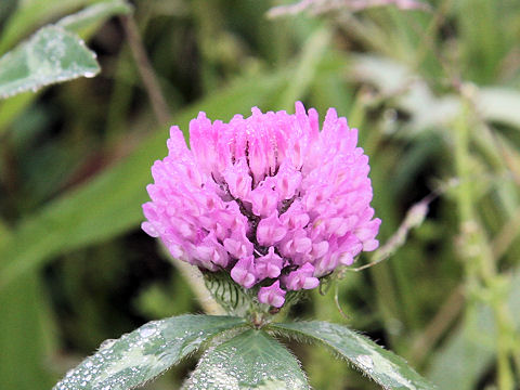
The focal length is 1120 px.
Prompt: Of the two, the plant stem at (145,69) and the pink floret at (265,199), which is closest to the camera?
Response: The pink floret

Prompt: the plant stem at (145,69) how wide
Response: Around 0.2 centimeters

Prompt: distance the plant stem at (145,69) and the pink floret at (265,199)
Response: Around 7.9 centimeters

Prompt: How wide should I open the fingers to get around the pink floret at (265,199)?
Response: Around 2.3 centimeters

